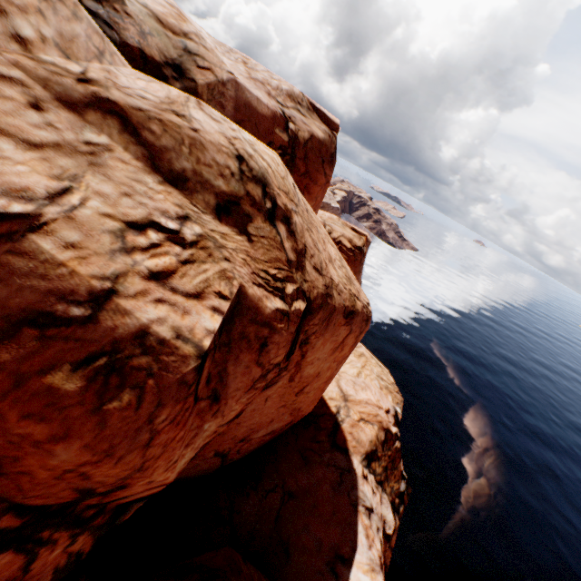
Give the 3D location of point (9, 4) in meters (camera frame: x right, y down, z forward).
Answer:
(-4.54, -4.61, 4.69)

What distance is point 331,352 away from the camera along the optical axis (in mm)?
12383

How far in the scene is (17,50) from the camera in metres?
4.69

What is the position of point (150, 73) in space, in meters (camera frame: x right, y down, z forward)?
(-3.85, -5.97, 7.98)

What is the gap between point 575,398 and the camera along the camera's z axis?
7725cm

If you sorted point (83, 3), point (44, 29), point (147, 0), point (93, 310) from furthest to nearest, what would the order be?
point (147, 0)
point (83, 3)
point (44, 29)
point (93, 310)

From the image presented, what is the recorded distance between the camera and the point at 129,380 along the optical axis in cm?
396

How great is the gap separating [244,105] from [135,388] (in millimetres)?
11145

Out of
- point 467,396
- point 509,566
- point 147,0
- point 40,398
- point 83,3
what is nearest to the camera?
point 40,398

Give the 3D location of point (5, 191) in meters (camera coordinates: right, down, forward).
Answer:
(-3.54, -1.24, 3.61)

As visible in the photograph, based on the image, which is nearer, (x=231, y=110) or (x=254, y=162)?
(x=254, y=162)

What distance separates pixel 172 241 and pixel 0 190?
2.21 m

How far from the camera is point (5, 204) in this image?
11.7 ft

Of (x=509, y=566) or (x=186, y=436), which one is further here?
(x=509, y=566)

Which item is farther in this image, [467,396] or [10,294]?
[467,396]

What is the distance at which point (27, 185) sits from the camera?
3816 mm

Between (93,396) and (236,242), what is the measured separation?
158 inches

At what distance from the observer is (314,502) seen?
1372 cm

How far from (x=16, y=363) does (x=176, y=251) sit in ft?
8.50

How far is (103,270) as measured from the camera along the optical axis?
4.08 meters

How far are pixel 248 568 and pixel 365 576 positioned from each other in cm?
568

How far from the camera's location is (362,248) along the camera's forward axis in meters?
34.6

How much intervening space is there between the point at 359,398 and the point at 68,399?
55.0 feet
